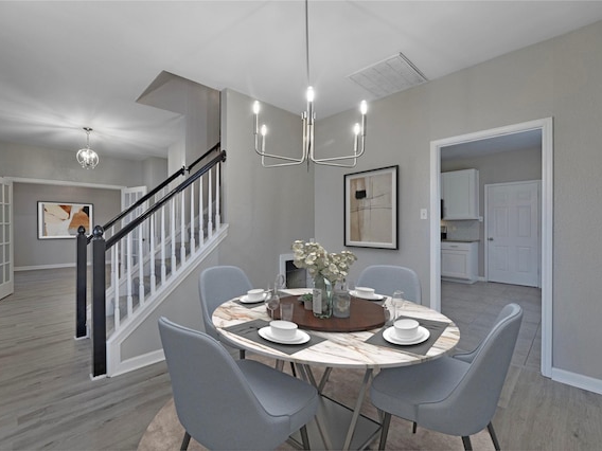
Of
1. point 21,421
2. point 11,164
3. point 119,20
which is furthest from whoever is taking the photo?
point 11,164

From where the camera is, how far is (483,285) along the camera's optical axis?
5942 mm

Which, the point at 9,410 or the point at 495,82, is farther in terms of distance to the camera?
the point at 495,82

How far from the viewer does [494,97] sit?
276 centimetres

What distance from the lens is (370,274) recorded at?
2.55 m

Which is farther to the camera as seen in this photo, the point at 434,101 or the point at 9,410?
the point at 434,101

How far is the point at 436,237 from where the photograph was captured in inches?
124

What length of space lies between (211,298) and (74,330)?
2.26 meters

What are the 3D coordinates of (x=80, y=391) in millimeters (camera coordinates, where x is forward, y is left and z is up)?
(2104, 1594, -1196)

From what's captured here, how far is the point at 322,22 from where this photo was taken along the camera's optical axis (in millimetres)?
2246

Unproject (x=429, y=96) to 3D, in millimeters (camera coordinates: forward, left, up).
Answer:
(3165, -1330, 1335)

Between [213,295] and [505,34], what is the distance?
3.03 meters

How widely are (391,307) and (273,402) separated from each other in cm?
77

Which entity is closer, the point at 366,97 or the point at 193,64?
the point at 193,64

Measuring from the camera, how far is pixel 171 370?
1.11 meters

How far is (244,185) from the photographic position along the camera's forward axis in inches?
135

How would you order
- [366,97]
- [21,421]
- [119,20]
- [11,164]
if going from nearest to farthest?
1. [21,421]
2. [119,20]
3. [366,97]
4. [11,164]

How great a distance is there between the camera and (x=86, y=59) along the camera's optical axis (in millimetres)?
2746

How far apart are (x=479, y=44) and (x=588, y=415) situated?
9.16ft

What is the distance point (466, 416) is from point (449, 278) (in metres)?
5.77

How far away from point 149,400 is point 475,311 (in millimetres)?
4041

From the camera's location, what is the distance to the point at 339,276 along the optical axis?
1.67 m

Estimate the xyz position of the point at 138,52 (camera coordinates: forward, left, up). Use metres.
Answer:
(2.62, 1.45, 1.54)
